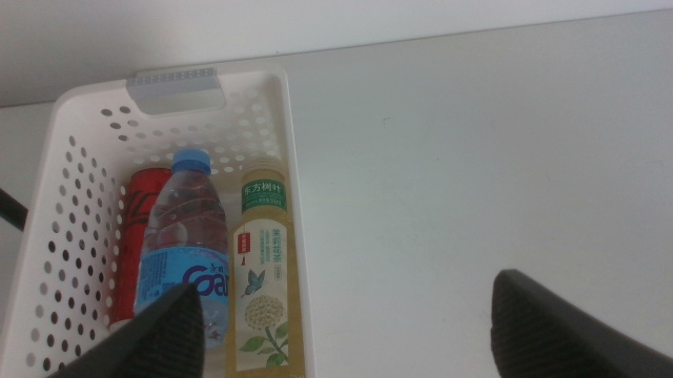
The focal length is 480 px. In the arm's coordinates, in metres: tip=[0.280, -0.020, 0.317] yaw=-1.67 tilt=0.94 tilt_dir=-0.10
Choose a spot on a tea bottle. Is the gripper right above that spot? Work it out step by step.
Tea bottle: pixel (264, 284)
Spot straight below the gripper: below the image
Gap right in the image ≈ -0.061 m
Gap up in the image ≈ 0.092 m
Image right, in the arm's axes = (cos(yaw), sin(yaw)) = (cos(-1.67), sin(-1.67)) = (-0.099, -0.995)
Image up, in the arm's axes = (-sin(yaw), cos(yaw)) = (0.995, -0.099)
Move = gap right * image right + gap up * image up = -0.061 * (-0.099, -0.995) + 0.092 * (0.995, -0.099) = (0.098, 0.052) m
Goal = tip + move = (0.280, -0.020) + (0.098, 0.052) = (0.378, 0.032) m
Distance to move = sqrt(0.098^2 + 0.052^2) = 0.111 m
Lined up (within 0.02 m)? 0.111 >= 0.02, so no
